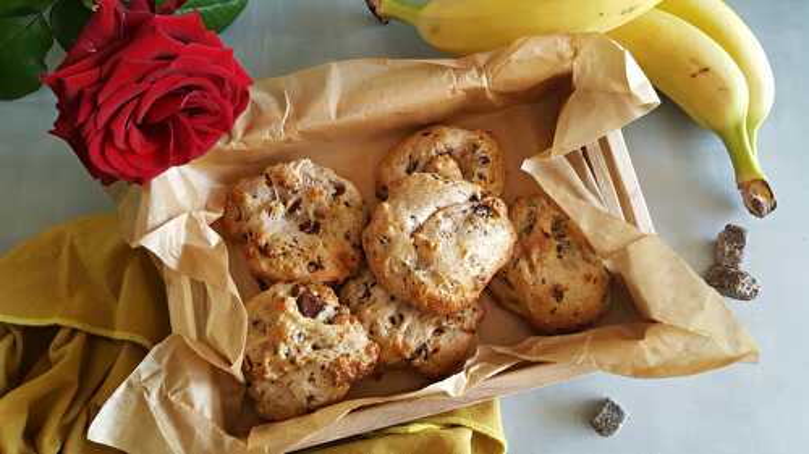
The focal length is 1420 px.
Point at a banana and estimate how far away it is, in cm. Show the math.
Location: (701, 89)
Edges: (648, 12), (775, 204)
Apparent size = √((775 − 648)² + (204 − 12)²) = 230 px
True size ≈ 10.4 cm
Distance = focal length × true size ÷ apparent size = 1420 × 10.4 ÷ 230 = 64.2 cm
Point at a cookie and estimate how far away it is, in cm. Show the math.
Location: (437, 241)
Edges: (364, 249), (513, 231)
Apparent size = √((513 − 364)² + (249 − 231)²) = 150 px
True size ≈ 6.2 cm
Distance = focal length × true size ÷ apparent size = 1420 × 6.2 ÷ 150 = 58.7 cm
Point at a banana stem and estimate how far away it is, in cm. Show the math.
Location: (749, 173)
Edges: (732, 128), (766, 215)
Apparent size = √((766 − 732)² + (215 − 128)²) = 93 px
True size ≈ 4.2 cm
Distance = focal length × true size ÷ apparent size = 1420 × 4.2 ÷ 93 = 64.1 cm
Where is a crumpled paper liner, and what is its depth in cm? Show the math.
Location: (351, 142)
Edges: (99, 414), (652, 104)
Apparent size = √((652 − 99)² + (414 − 104)²) = 634 px
True size ≈ 26.6 cm
Distance = focal length × true size ÷ apparent size = 1420 × 26.6 ÷ 634 = 59.6 cm
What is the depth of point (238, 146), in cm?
60.7
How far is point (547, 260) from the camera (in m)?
0.593
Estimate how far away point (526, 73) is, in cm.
61.0
